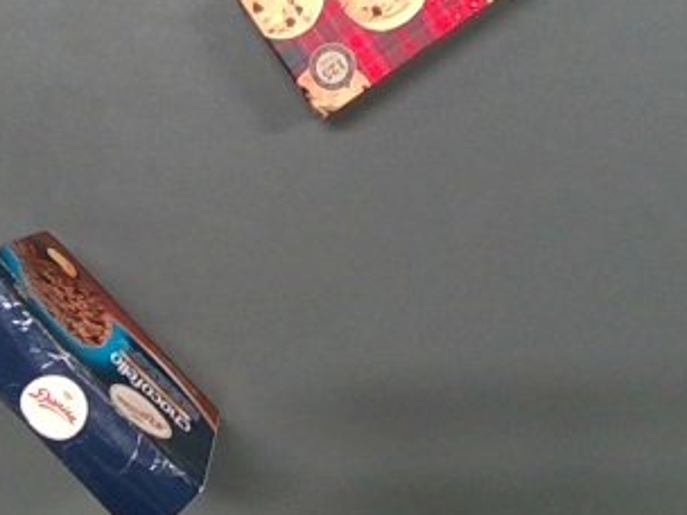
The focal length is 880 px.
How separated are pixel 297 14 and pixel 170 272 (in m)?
0.171

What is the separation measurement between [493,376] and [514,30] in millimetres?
209

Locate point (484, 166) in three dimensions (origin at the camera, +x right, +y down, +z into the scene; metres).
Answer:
(0.083, -0.054, 0.531)

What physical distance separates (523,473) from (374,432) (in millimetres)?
100

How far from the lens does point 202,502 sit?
1.842 ft

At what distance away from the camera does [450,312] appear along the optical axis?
54.8cm

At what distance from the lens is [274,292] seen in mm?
539

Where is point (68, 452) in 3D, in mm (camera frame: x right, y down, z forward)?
(-129, 92, 400)

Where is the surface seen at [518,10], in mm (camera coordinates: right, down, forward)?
(98, -141, 514)

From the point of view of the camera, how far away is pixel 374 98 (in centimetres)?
51.9

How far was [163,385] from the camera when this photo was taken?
1.614 feet

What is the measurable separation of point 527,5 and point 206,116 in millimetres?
194

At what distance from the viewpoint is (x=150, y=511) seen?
40.7cm

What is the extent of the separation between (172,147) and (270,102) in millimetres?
64

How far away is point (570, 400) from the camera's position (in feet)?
1.848

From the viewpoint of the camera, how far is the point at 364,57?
484 millimetres

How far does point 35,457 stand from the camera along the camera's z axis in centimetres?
54.9

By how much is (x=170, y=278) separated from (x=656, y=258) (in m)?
0.295
